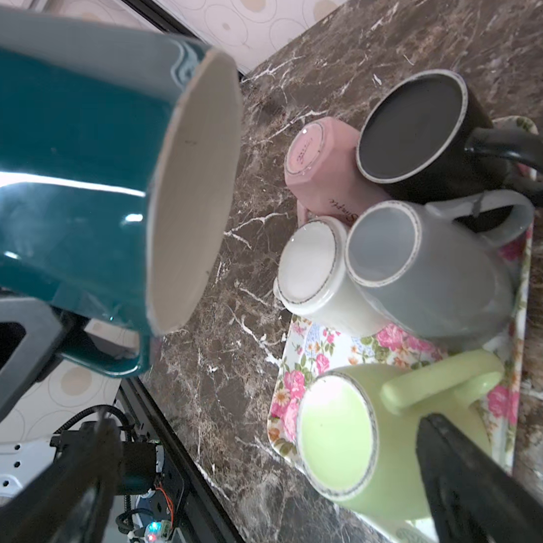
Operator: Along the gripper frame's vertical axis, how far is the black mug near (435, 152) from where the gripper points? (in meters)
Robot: The gripper should go 0.044 meters up.
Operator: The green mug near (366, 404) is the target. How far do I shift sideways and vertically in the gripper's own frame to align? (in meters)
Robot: You'd move 0.050 meters right and 0.058 meters down.
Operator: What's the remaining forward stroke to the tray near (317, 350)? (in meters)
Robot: The tray near (317, 350) is 0.199 meters ahead.
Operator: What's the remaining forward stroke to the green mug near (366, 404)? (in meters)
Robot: The green mug near (366, 404) is 0.055 meters ahead.
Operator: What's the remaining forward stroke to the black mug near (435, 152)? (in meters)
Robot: The black mug near (435, 152) is 0.138 meters ahead.
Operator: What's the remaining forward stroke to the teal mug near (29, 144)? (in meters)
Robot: The teal mug near (29, 144) is 0.016 meters ahead.
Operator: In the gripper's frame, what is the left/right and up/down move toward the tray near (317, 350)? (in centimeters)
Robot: The gripper should go 5.0 centimeters right and 16.0 centimeters down.
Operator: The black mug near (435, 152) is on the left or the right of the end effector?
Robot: Confirmed: right.
